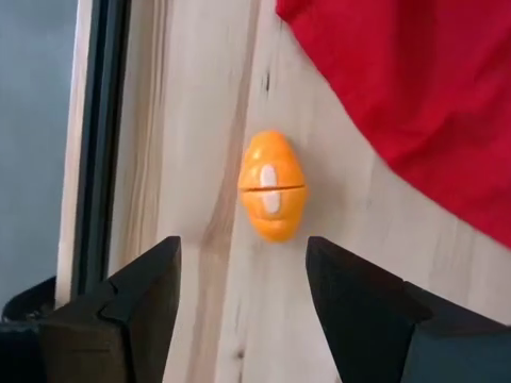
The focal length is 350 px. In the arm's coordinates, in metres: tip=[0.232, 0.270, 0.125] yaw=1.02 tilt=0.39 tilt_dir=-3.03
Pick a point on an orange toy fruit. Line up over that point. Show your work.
Orange toy fruit: pixel (270, 199)
Going straight down, the gripper lands at: (277, 218)
Offset right in the picture ≈ -0.004 m
Offset up in the picture ≈ 0.012 m
Picture right, in the arm's axes = (cos(yaw), sin(yaw)) = (cos(1.02), sin(1.02)) = (0.523, 0.852)
Picture up, in the arm's axes = (-sin(yaw), cos(yaw)) = (-0.852, 0.523)
Move = offset right × picture right + offset up × picture up = -0.004 × (0.523, 0.852) + 0.012 × (-0.852, 0.523) = (-0.012, 0.003) m
Target = tip + move = (0.232, 0.270) + (-0.012, 0.003) = (0.220, 0.273) m
Length of the move = √((-0.012)² + 0.003²) = 0.012 m
Lined up before moving (within 0.02 m)? 0.012 < 0.02, so yes
